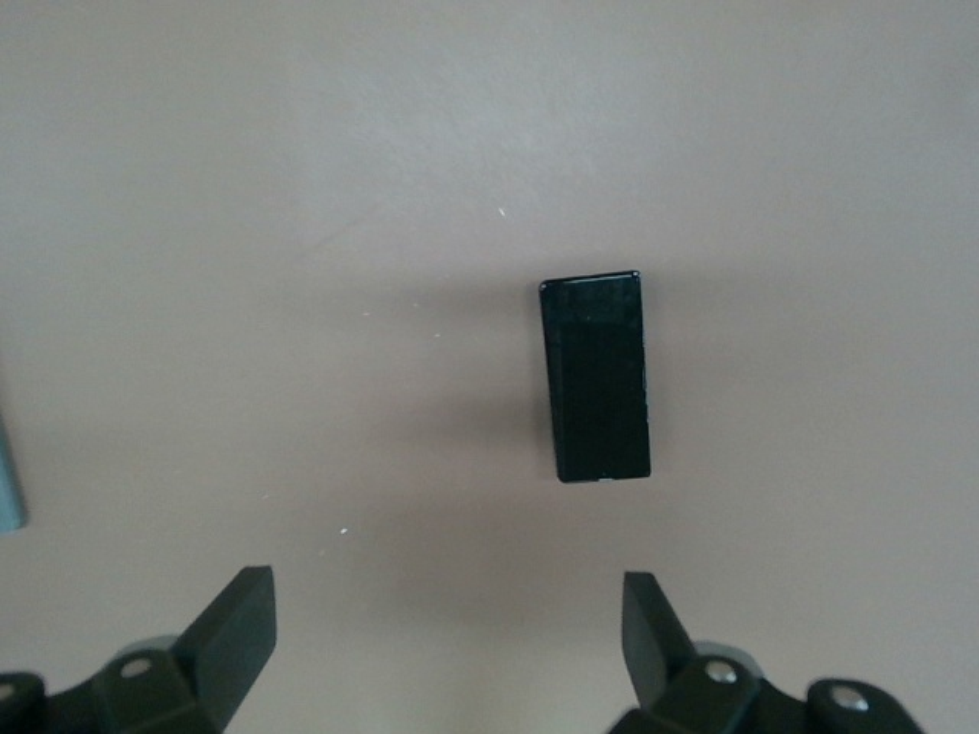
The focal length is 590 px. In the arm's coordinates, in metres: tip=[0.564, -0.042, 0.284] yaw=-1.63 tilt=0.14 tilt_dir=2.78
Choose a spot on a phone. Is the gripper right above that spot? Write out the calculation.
Phone: at (589, 312)
Going straight down, the gripper lands at: (490, 356)
Gap right in the picture ≈ 0.071 m
Gap up in the picture ≈ 0.034 m
Picture right, in the arm's axes = (cos(yaw), sin(yaw)) = (cos(-1.63), sin(-1.63)) = (-0.059, -0.998)
Picture up, in the arm's axes = (-sin(yaw), cos(yaw)) = (0.998, -0.059)
Move = gap right * picture right + gap up * picture up = 0.071 * (-0.059, -0.998) + 0.034 * (0.998, -0.059) = (0.030, -0.073) m
New position = tip + move = (0.564, -0.042) + (0.030, -0.073) = (0.594, -0.115) m
Distance to move = sqrt(0.030^2 + (-0.073)^2) = 0.079 m
Lined up (within 0.02 m)? 0.079 >= 0.02, so no
